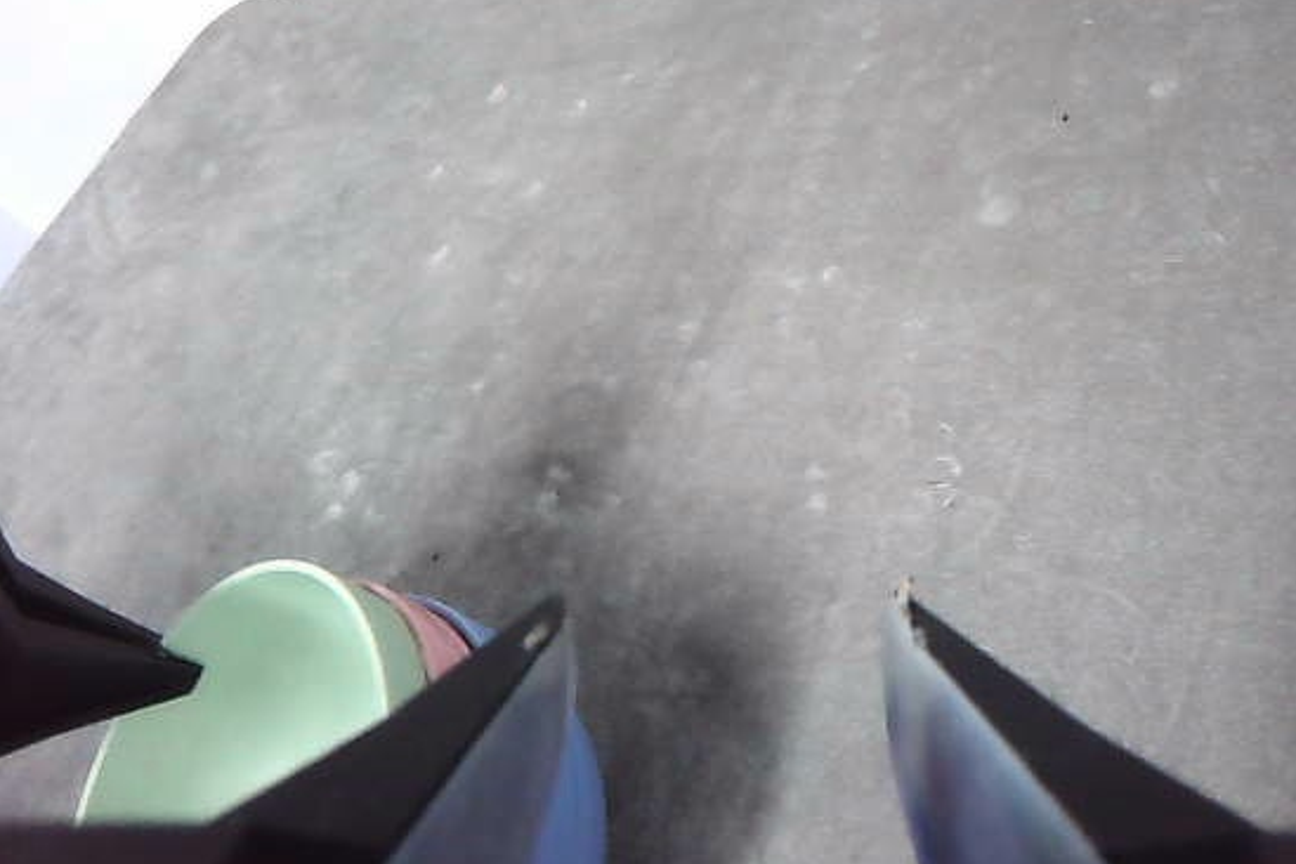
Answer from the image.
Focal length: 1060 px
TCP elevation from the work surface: 22.5 centimeters
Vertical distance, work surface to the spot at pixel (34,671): 17.0 centimeters
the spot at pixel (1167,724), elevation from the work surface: 0.0 centimeters
